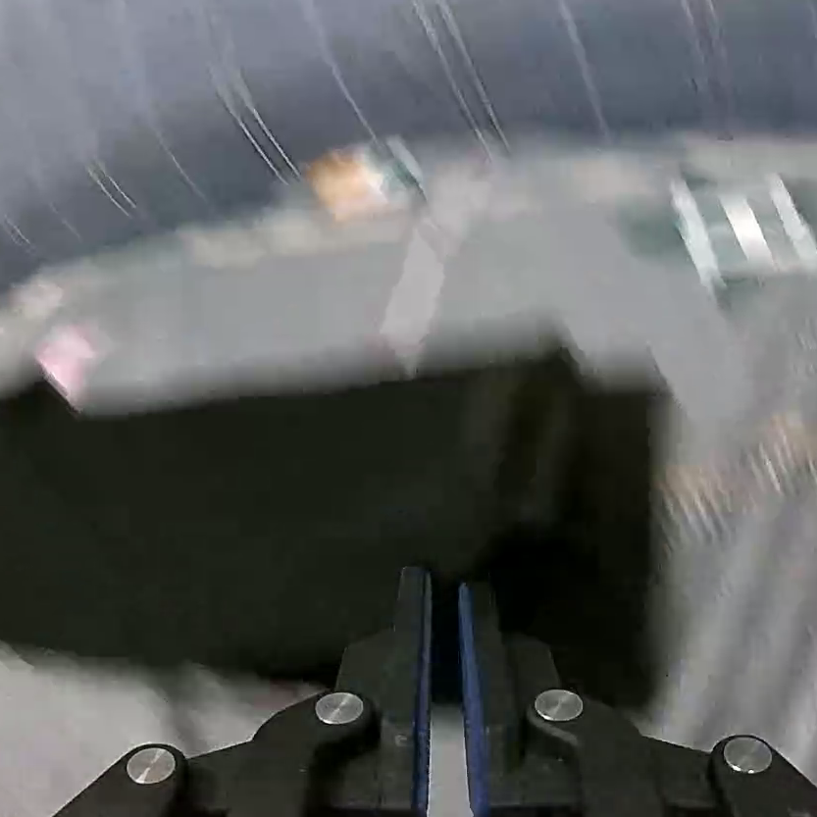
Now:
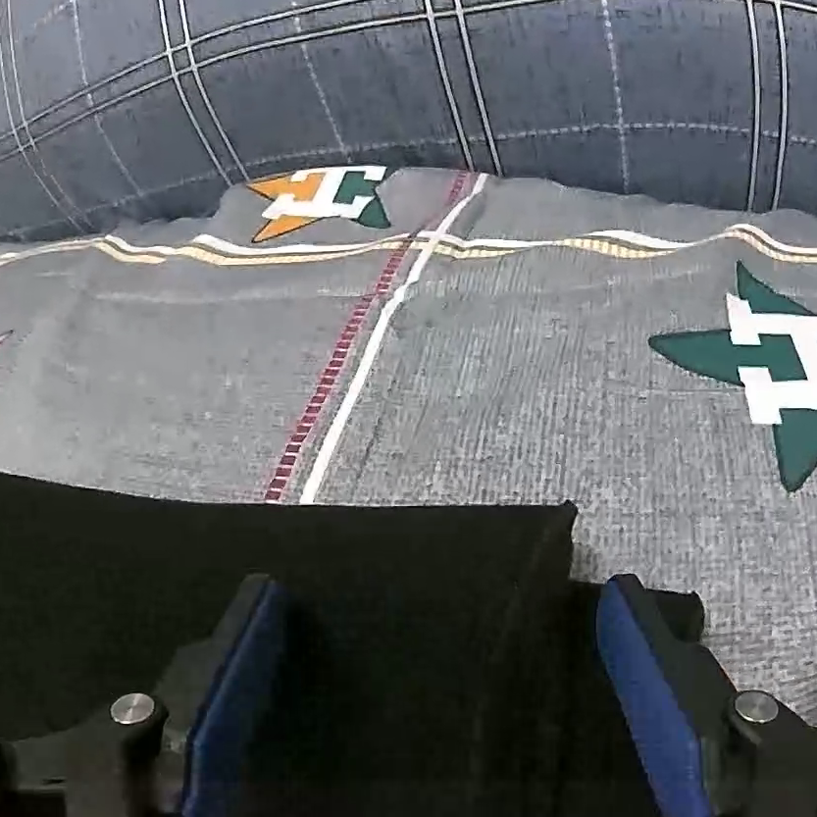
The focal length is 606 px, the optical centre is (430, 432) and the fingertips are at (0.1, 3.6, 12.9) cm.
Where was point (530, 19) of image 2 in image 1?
[502, 12]
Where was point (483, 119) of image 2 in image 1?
[480, 93]
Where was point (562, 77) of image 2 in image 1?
[537, 56]
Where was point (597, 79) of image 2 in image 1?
[565, 53]
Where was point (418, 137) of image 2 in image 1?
[428, 113]
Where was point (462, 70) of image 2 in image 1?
[456, 59]
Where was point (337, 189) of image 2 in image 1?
[368, 160]
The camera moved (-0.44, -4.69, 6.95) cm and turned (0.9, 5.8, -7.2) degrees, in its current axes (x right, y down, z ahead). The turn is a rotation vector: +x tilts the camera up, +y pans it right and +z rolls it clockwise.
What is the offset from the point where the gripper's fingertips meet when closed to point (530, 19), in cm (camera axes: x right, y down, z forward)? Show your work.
Match in image 1: (502, 12)
Lens distortion: too large to triangulate
Estimated depth ≈ 24.1 cm
Right of the camera ≈ 4.8 cm
Down from the camera ≈ -20.1 cm
Offset = (right, down, depth) − fingertips = (4.8, -20.1, 24.1) − (0.1, 3.6, 12.9) = (4.7, -23.7, 11.2) cm
If I closed now, would that point be between the fingertips? no
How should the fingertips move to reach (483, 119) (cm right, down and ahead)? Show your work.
Match in image 1: (480, 93)
Lens distortion: too large to triangulate
Estimated depth ≈ 28.3 cm
Right of the camera ≈ 2.7 cm
Down from the camera ≈ -16.2 cm
Offset = (right, down, depth) − fingertips = (2.7, -16.2, 28.3) − (0.1, 3.6, 12.9) = (2.6, -19.8, 15.4) cm
If I closed now, would that point be between the fingertips? no
